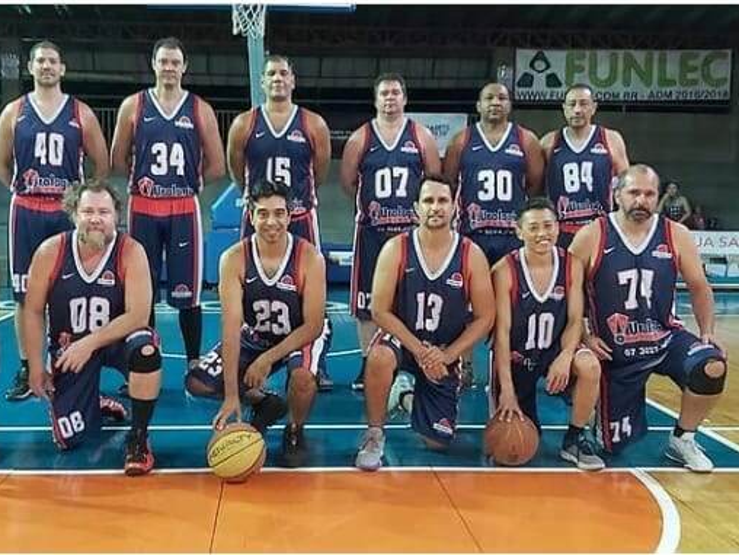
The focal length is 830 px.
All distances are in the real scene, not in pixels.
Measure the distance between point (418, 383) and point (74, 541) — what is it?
1720 mm

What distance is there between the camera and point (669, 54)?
1551 cm

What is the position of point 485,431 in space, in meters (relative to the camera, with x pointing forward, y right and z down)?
(3.87, 0.53, 0.71)

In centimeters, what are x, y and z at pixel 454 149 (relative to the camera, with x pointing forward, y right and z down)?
(496, 50, -76)

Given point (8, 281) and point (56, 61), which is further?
point (8, 281)

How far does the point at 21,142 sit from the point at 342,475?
2553 millimetres

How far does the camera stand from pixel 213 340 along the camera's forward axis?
704 cm

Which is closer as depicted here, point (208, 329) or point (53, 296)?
point (53, 296)

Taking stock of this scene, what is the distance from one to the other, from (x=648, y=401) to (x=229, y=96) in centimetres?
1459

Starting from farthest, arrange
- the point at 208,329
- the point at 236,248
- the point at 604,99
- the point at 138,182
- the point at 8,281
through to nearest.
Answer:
1. the point at 604,99
2. the point at 8,281
3. the point at 208,329
4. the point at 138,182
5. the point at 236,248

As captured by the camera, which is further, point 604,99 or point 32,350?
point 604,99

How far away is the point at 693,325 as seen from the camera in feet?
28.1

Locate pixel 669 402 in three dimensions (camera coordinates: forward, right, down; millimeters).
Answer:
(5077, 1789, 747)

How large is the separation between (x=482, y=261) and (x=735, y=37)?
15669 millimetres

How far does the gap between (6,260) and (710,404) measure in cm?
1187

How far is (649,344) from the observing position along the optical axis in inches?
152

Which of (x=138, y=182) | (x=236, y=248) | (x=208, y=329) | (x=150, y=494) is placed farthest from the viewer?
(x=208, y=329)

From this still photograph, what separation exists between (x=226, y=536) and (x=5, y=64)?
52.6 ft

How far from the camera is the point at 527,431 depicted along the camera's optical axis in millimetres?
3639

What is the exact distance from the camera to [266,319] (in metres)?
3.86

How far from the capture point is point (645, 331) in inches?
152

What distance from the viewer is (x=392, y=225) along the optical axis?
4840 mm

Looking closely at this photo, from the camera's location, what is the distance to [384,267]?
3.81m
